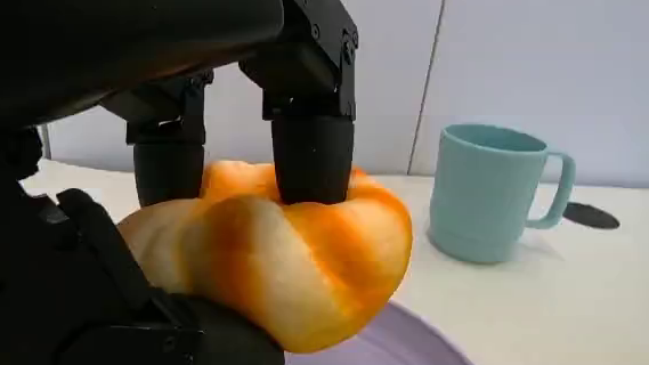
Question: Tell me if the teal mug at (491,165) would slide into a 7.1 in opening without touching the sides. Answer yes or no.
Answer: Yes

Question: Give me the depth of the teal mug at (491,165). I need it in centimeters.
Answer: ~33 cm

